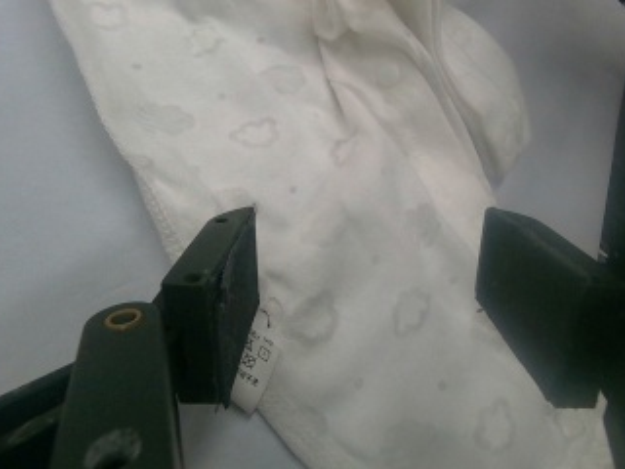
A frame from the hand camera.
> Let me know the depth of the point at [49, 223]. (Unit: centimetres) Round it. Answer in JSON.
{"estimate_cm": 12}
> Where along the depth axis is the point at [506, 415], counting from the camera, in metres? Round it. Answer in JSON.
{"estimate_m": 0.13}
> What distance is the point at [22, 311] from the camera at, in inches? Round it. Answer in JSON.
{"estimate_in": 4}
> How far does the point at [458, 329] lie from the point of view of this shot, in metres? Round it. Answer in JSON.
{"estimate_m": 0.14}
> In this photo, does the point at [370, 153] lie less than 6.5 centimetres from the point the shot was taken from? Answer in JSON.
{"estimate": false}
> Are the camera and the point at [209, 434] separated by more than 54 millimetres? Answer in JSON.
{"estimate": true}
